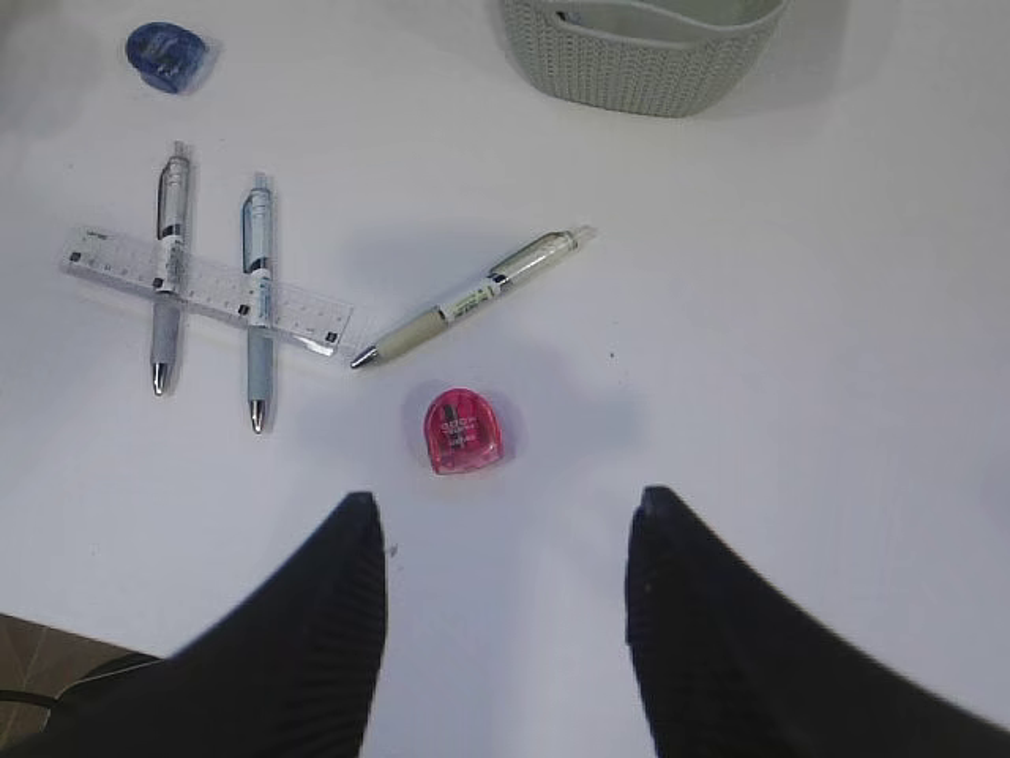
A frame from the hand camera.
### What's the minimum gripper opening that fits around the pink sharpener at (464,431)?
Best guess: 3.7 centimetres.

